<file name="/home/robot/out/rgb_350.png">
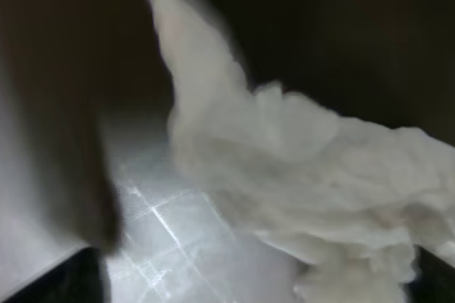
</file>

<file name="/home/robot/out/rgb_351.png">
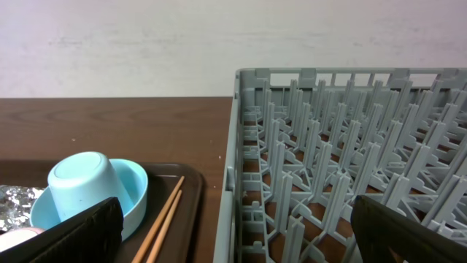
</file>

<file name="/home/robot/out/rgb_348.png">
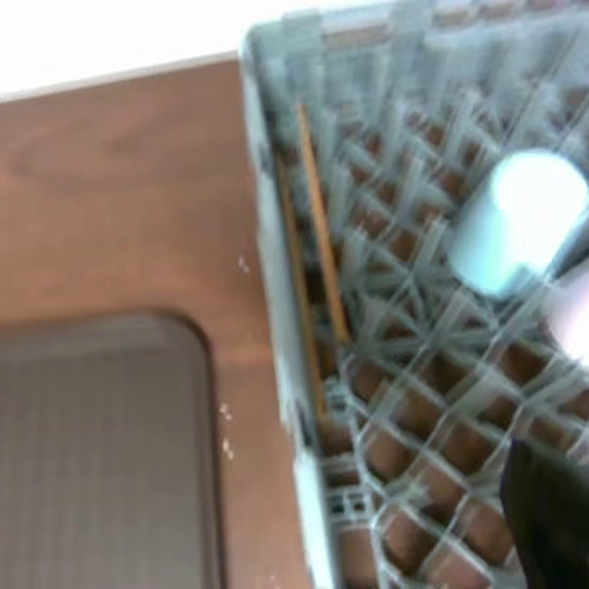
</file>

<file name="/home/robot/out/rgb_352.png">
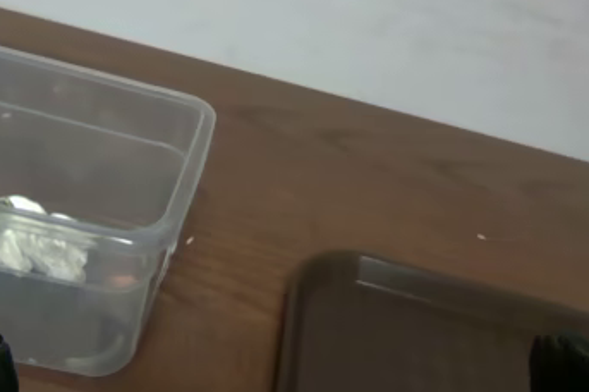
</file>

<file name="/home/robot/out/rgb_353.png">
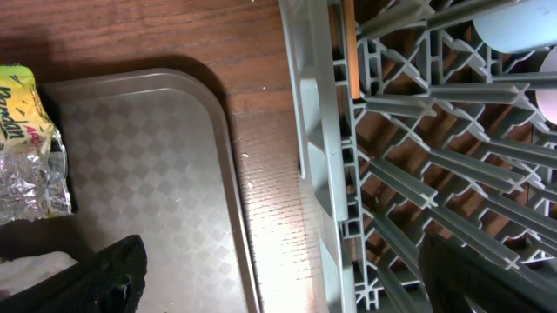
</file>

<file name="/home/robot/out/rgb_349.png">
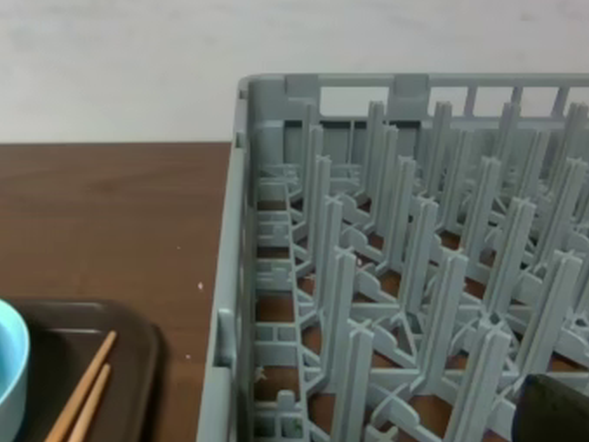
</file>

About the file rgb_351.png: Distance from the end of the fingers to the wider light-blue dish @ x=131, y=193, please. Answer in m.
0.252 m
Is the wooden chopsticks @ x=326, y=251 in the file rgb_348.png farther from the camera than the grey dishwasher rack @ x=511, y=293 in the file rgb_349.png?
Yes
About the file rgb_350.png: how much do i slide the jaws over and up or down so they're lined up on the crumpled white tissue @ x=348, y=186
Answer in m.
Right by 0.023 m / up by 0.021 m
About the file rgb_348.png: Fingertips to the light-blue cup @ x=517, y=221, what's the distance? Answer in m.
0.298 m
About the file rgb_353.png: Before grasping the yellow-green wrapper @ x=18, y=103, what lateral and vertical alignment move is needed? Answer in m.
Left by 0.185 m / up by 0.021 m
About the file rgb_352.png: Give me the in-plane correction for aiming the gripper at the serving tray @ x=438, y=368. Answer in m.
Right by 0.098 m / down by 0.176 m
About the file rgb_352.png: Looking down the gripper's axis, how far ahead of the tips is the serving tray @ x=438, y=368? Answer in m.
0.167 m
